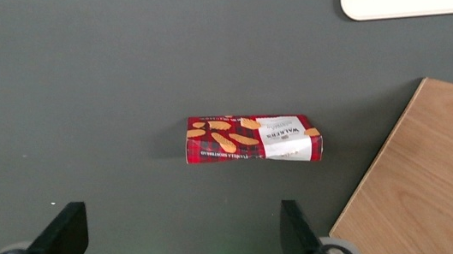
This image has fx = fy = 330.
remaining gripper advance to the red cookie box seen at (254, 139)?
366 millimetres.
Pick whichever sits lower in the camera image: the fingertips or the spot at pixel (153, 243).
The spot at pixel (153, 243).
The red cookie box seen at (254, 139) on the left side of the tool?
Nope.
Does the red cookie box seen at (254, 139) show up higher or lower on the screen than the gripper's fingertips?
Higher.
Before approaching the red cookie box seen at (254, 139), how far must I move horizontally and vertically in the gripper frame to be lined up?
94 millimetres to the right and 78 millimetres down.
